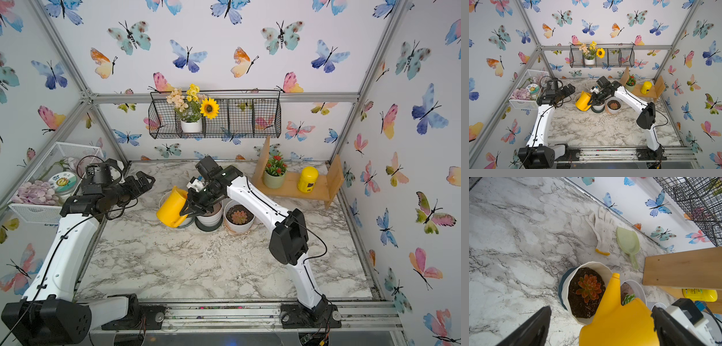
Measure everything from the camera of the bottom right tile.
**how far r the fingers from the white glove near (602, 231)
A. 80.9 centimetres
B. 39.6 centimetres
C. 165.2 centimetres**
B. 39.6 centimetres

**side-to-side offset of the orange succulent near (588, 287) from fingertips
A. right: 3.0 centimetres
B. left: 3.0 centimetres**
B. left: 3.0 centimetres

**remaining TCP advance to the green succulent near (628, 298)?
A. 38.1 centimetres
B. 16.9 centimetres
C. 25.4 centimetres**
B. 16.9 centimetres

